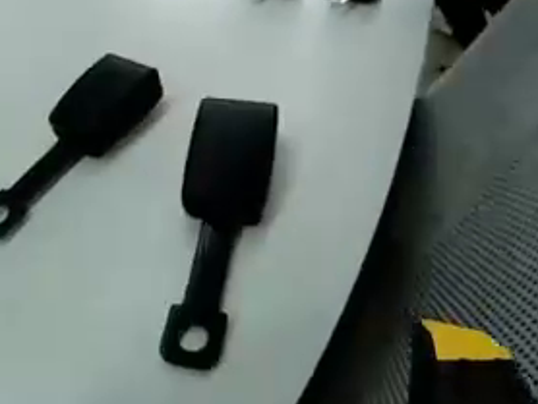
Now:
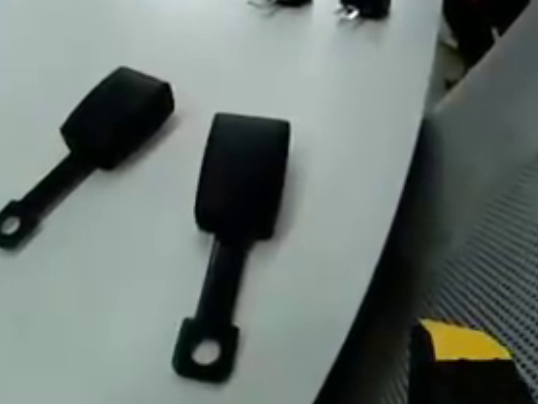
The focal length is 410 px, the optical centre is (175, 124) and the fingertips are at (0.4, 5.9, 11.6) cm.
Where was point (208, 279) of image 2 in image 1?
[195, 265]
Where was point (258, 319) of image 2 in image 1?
[247, 305]
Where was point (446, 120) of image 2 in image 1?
[438, 102]
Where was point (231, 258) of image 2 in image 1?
[219, 243]
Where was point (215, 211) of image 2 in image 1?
[203, 196]
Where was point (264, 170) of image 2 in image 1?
[252, 154]
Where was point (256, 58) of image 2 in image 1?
[247, 44]
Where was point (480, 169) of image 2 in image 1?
[474, 150]
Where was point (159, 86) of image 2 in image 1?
[146, 72]
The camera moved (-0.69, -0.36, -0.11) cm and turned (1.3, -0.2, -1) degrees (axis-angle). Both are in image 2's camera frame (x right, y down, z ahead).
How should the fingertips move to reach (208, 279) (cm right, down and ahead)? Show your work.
In image 1: (195, 265)
Lens distortion: small
Corrected for the turn = (195, 265) rotated by (-1.3, 0.2, 1) degrees = (194, 276)
Shift in x = 194 - 208 = -14 px
Pixels from centre = 194 - 175 = 19 px
Depth = (focal length · move right - pixels from centre · move ahead) / shift = (410 · (-0.69) - 19 · (-0.11)) / (-14) = (-282.9 - (-2.09)) / (-14) = -280.81 / (-14) = 20.1 cm
Right of the camera ≈ 1.7 cm
Down from the camera ≈ 8.0 cm
Offset = (right, down, depth) - fingertips = (1.7, 8.0, 20.1) - (0.4, 5.9, 11.6) = (1.3, 2.1, 8.5) cm
Between the fingers? no
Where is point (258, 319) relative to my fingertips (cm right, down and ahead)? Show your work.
In image 1: (247, 305)
Lens distortion: too large to triangulate
Depth ≈ 18.4 cm
Right of the camera ≈ 4.1 cm
Down from the camera ≈ 9.7 cm
Offset = (right, down, depth) - fingertips = (4.1, 9.7, 18.4) - (0.4, 5.9, 11.6) = (3.7, 3.8, 6.8) cm
Between the fingers? no
